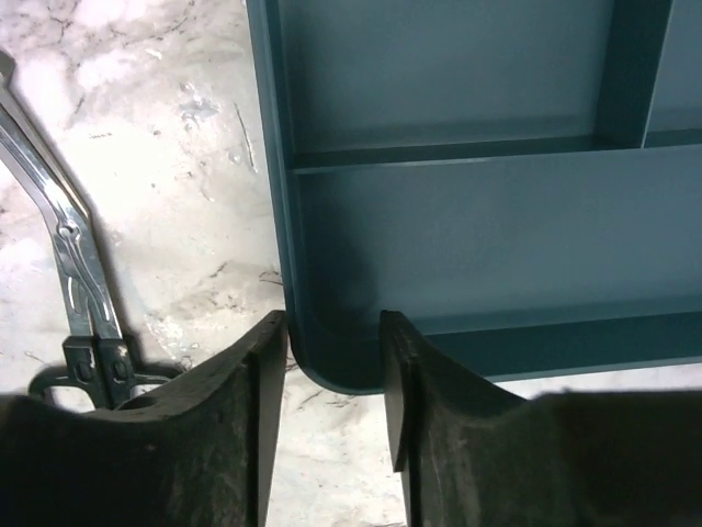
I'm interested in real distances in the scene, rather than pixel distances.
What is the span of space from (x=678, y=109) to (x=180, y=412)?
0.567 feet

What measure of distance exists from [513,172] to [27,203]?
0.165 m

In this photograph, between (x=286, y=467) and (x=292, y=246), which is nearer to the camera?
(x=292, y=246)

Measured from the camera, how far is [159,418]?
0.060m

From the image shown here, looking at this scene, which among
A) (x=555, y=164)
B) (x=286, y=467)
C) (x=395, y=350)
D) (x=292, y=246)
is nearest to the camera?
(x=395, y=350)

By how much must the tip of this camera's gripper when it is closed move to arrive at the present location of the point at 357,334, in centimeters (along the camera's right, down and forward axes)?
(0.8, 0.9, 2.1)

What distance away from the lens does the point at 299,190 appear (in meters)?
0.145

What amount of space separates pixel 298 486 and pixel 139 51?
190 mm

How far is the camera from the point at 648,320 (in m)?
0.173

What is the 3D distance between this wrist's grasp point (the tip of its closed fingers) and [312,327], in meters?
0.013

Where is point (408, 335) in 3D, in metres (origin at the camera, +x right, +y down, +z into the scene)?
(0.015, 0.019, 0.115)

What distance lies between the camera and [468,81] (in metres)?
0.136

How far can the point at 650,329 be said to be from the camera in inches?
6.61

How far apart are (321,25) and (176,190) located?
0.071m

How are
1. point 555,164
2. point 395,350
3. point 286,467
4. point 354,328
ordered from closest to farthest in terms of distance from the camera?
point 395,350
point 555,164
point 354,328
point 286,467

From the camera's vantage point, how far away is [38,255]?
15.1cm

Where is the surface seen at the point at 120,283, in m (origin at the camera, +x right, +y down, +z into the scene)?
(-0.085, 0.007, 0.157)

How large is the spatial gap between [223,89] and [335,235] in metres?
0.059

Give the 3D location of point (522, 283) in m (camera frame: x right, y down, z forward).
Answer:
(0.065, 0.007, 0.166)

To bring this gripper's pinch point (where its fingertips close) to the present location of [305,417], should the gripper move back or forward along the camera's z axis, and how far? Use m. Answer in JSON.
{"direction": "forward", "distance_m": 0.039}

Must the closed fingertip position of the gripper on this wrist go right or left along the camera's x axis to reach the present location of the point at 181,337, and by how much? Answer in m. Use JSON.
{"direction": "left", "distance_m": 0.060}

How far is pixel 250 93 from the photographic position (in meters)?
0.135

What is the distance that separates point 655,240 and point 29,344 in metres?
0.242

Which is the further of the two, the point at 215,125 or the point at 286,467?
the point at 286,467

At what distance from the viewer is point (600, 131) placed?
142 mm

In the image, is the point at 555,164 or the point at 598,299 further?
the point at 598,299

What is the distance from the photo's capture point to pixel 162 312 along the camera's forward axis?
0.163 metres
